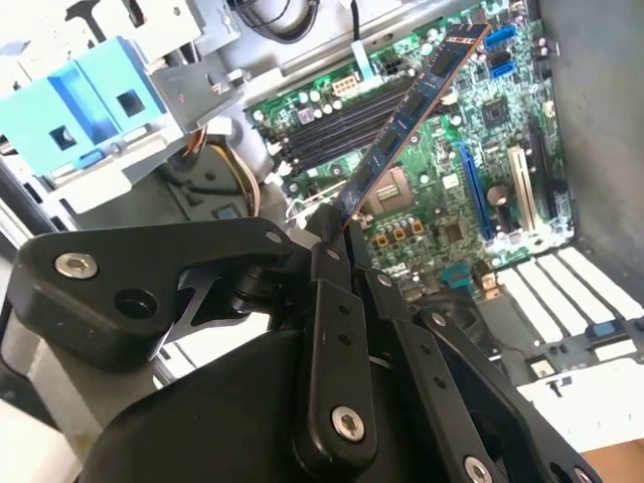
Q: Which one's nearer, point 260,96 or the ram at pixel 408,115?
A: the ram at pixel 408,115
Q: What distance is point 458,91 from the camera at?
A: ~33.5 cm
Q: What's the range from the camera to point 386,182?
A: ~37.0 cm
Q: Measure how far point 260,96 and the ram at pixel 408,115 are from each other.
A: ~22.8 cm
